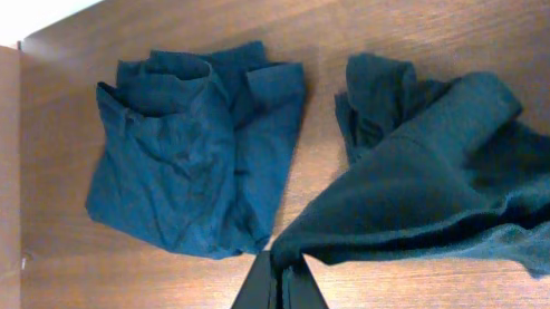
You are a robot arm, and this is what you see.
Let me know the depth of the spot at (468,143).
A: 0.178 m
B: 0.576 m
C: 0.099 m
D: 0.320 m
D
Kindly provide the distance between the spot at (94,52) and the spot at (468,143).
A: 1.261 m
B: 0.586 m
B
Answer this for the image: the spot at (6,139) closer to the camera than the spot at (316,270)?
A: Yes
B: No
B
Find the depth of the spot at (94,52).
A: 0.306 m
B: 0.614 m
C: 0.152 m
B
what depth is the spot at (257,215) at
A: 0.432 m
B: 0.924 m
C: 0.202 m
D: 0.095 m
A
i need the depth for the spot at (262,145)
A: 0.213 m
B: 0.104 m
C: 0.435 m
C
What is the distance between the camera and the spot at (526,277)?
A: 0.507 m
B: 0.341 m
B
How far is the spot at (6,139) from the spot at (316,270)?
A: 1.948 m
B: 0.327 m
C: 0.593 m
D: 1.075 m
C
